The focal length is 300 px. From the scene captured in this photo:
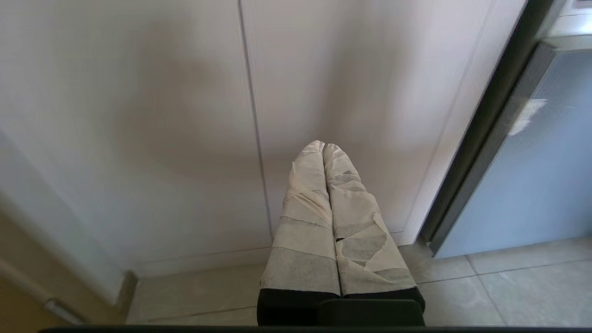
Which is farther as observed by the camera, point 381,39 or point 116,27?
point 381,39

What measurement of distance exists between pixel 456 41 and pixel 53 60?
0.722 metres

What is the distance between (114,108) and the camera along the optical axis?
575 millimetres

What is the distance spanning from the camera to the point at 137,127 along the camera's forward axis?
2.009 feet

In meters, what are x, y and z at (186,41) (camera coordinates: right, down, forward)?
(-0.180, -0.216, 0.514)

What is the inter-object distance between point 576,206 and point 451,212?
41.4 cm

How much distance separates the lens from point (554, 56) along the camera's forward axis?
557mm

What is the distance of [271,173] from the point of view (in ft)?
2.528

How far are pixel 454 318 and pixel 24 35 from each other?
4.150ft

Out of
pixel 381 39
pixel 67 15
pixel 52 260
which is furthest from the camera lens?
pixel 52 260

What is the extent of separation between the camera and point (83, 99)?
553 mm

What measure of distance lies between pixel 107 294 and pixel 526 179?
120.4 centimetres

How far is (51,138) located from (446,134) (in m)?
0.880

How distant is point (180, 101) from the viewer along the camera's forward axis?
589 millimetres

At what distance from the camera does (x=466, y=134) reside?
0.816 m

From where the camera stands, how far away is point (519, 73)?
2.093 ft

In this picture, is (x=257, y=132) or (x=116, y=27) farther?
(x=257, y=132)

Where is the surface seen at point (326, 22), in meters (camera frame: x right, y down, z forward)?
(0.059, -0.256, 0.528)

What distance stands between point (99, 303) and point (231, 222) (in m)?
0.410

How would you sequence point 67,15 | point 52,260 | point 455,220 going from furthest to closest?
point 455,220 → point 52,260 → point 67,15

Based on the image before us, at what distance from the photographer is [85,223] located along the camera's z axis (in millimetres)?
771

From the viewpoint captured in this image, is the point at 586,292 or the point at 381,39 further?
the point at 586,292

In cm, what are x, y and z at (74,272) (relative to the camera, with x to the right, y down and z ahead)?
(-52.1, 24.8, 72.5)
